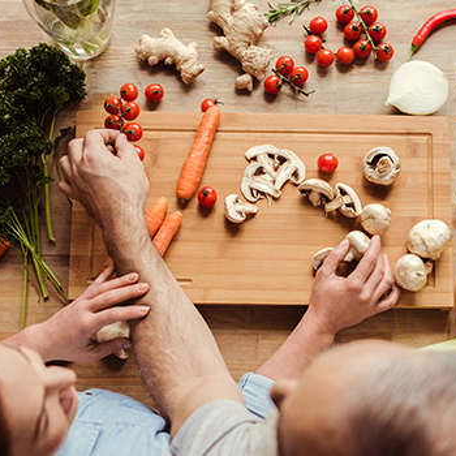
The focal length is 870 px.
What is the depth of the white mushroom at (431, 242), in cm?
117.4
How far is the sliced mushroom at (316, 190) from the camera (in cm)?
119.5
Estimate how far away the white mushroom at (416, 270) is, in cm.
117.2
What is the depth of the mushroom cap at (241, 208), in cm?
120.1
